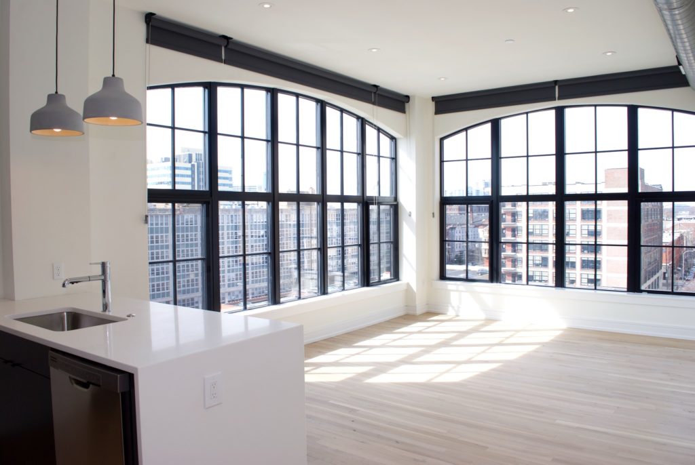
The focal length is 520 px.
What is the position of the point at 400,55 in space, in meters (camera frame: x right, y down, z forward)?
(0.55, -1.81, 5.31)

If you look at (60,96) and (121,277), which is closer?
(60,96)

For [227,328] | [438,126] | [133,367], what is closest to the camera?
[133,367]

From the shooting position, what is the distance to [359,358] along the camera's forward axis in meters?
5.14

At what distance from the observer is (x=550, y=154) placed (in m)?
6.69

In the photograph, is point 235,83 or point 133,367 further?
point 235,83

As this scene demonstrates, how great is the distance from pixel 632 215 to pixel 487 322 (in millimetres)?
2173

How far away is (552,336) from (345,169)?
315 cm

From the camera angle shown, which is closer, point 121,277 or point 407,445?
point 407,445

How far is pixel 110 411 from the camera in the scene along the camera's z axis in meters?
1.92

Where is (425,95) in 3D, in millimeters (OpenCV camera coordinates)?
(1080, -1910, 7203)

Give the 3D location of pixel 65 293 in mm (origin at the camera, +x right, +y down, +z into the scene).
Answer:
(-1875, 408, 3445)

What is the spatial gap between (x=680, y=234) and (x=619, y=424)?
11.2ft

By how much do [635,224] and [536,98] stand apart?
1954 mm

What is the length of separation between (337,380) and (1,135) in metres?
3.06

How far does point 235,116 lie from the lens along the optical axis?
198 inches

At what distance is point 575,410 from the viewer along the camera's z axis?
3752mm

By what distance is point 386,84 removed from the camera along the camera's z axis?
6.55m

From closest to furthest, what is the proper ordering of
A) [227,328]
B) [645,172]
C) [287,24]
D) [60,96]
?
[227,328], [60,96], [287,24], [645,172]

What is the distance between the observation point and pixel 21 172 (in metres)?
3.21

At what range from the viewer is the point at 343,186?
6402mm

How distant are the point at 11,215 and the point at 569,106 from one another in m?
6.05

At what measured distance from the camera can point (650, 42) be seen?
4.94 meters
